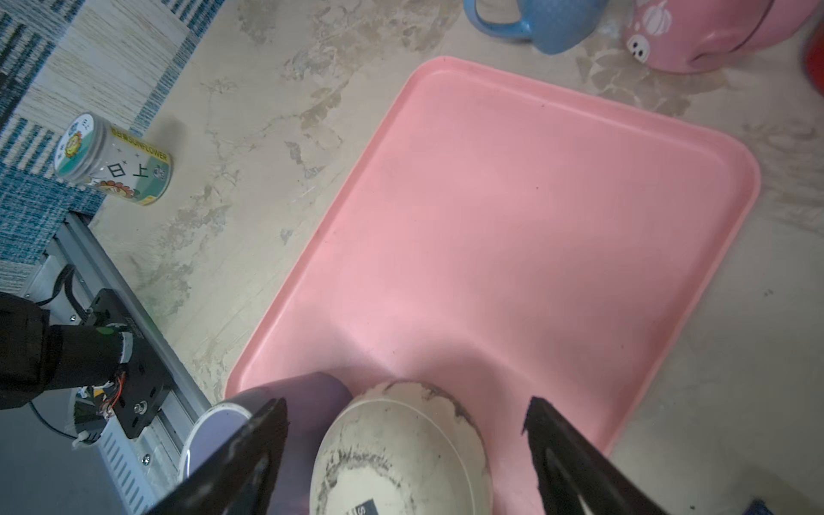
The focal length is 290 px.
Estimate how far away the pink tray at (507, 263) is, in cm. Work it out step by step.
Real size ≈ 27.0 cm
Edges: (342, 188), (656, 369)
Size in the image = sqrt((656 - 342)^2 + (369 - 188)^2) = 362 px
Depth = focal length * real size / size in the image = 290 * 27.0 / 362 = 21.6 cm
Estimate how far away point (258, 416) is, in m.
0.082
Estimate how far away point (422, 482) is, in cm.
12.9
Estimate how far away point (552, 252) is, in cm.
21.2
